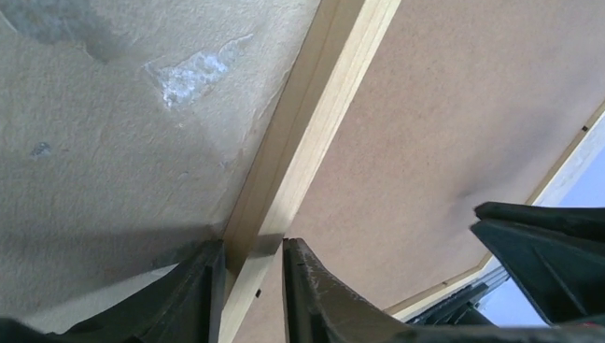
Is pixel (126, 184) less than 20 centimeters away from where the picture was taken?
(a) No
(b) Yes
b
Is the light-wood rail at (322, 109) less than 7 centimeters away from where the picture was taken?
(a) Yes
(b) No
b
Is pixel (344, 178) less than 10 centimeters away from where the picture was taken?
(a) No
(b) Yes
a
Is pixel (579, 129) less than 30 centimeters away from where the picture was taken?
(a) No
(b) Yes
a
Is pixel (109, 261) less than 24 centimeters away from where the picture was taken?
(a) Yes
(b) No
a
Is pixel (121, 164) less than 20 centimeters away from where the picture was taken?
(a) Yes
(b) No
a
